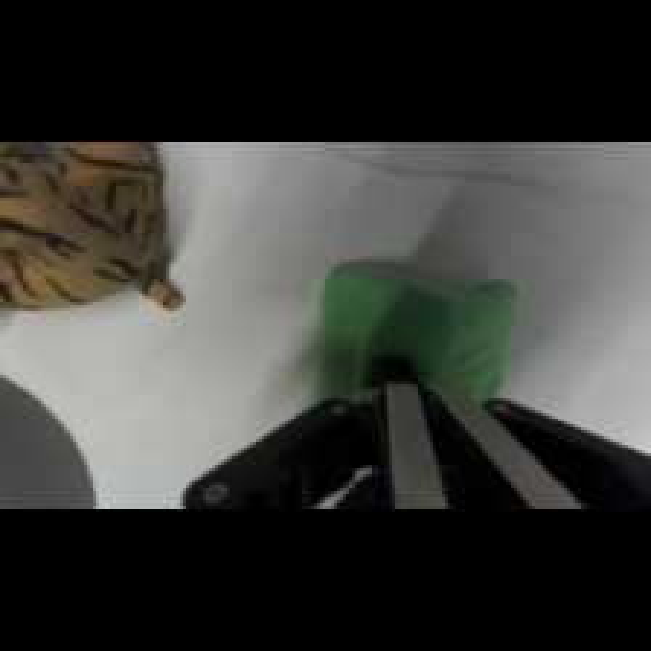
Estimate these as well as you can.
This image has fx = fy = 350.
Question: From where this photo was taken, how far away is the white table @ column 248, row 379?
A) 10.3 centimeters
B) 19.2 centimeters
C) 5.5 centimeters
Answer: B

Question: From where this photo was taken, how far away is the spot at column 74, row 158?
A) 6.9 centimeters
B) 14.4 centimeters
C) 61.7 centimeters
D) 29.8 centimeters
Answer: B

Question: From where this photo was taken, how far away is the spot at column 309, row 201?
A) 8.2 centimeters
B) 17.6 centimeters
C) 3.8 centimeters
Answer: B

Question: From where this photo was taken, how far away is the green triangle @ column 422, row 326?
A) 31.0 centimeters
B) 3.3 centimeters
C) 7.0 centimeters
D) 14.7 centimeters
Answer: D

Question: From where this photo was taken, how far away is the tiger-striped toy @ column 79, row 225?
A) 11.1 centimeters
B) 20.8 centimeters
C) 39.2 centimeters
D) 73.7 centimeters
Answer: A

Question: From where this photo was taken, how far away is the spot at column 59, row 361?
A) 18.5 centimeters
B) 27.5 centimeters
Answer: A

